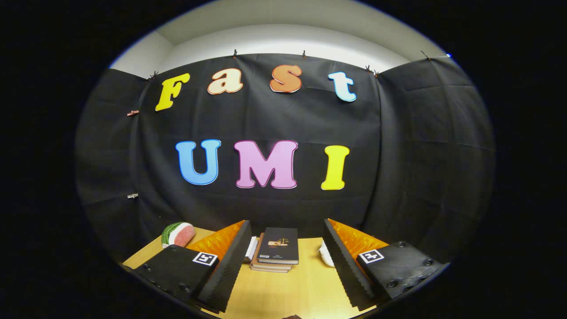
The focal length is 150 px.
what depth is the point at [356, 179] at
Answer in cm. Reply in plain English.
The depth is 88.3 cm.
What's the z-distance of the point at [410, 148] from the camera in cm? Reply in plain English.
Roughly 66.0 cm from the viewpoint.
Depth estimate for the point at [345, 141], please. Answer in cm. Reply in plain English.
Roughly 85.6 cm.
Depth reading at the point at [273, 142] in cm? Reply in plain English.
I'd estimate 82.5 cm.
Quick check: how far is the point at [299, 172] from the point at [402, 98] in cm? Reply in plain English.
roughly 93.8 cm
Estimate how far the point at [301, 180] lies from the point at [410, 148] in the physical scene. Answer in cm. Reply in plain English.
My estimate is 74.7 cm.
What's the distance to the point at [402, 98] from the camera position in cm? Reply in plain English.
Close to 66.4 cm.
What's the range from the camera to the point at [301, 180] in cm? Reply in plain English.
I'd estimate 85.4 cm.
